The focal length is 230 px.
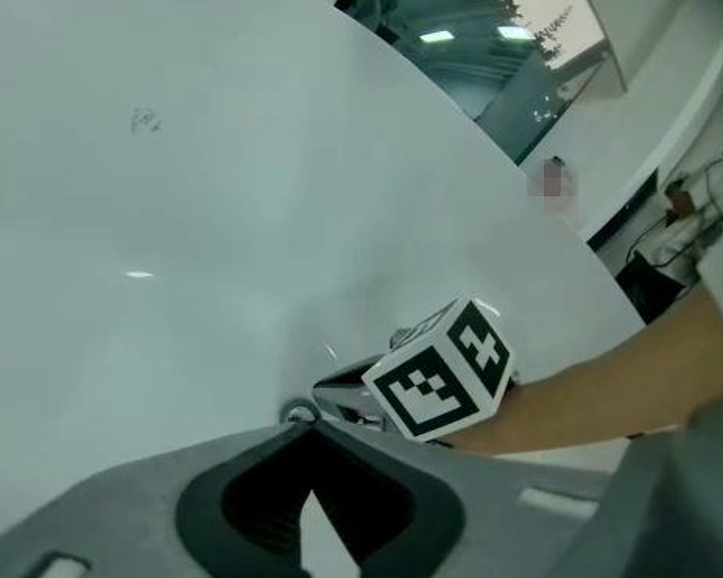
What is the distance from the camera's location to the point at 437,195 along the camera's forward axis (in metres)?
0.330

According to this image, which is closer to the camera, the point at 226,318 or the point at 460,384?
the point at 460,384

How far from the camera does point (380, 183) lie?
31.1cm

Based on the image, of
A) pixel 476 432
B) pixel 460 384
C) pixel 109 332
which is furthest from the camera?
pixel 109 332

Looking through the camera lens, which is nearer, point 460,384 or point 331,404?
point 460,384

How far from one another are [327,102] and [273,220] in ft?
0.536

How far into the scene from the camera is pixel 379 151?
0.937 feet

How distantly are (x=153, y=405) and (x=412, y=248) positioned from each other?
46.7 cm

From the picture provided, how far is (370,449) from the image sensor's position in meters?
0.071

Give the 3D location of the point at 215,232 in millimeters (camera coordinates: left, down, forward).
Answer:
(197, -82, 282)

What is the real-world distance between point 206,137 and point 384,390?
323 millimetres

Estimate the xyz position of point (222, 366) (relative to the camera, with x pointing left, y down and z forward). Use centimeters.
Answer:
(21.1, 11.9, 30.6)

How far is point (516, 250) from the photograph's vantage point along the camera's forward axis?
1.193ft

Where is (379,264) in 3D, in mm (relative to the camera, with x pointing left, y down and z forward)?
(-28, -39, 374)

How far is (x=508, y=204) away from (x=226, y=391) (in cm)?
51.2

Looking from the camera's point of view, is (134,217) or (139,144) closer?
(139,144)

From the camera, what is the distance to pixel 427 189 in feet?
1.067

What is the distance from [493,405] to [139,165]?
42.4cm

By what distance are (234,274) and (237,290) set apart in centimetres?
2.6

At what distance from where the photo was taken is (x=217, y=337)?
310 mm

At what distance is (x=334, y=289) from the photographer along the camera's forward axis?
0.380m

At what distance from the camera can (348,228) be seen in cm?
33.9

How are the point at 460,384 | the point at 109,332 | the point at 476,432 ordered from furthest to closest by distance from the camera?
the point at 109,332 → the point at 476,432 → the point at 460,384
